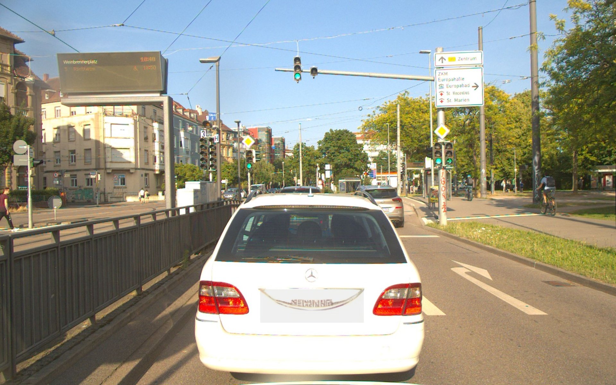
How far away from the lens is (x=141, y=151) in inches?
3016

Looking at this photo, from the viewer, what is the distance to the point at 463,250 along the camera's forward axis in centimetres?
1319

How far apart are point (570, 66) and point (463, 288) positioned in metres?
17.4

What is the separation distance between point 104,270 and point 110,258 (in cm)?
20

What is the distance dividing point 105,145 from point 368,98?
178 feet

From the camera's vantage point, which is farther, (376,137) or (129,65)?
(376,137)

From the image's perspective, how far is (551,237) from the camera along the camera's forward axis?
1310 cm

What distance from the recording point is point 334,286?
11.4 feet

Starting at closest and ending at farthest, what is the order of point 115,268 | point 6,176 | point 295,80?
point 115,268, point 295,80, point 6,176

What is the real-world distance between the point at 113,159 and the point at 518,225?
217 feet

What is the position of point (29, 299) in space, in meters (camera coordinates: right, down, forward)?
(-2.05, 0.76, 3.75)

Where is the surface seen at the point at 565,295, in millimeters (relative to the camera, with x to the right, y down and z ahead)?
(3725, 1493, 7659)

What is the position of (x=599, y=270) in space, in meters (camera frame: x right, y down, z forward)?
(4.98, 1.34, 8.99)

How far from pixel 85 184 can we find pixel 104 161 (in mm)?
4639

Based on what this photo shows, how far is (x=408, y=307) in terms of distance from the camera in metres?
3.55

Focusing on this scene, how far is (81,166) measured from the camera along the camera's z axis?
74667mm

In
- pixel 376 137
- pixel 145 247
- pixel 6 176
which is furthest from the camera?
pixel 376 137

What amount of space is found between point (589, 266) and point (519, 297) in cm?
278

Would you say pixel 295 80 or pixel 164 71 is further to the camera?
pixel 295 80

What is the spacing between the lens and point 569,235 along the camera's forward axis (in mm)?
13933

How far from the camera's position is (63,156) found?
7637 cm

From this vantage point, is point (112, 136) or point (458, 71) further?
point (112, 136)

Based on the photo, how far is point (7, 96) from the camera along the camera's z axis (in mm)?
50035
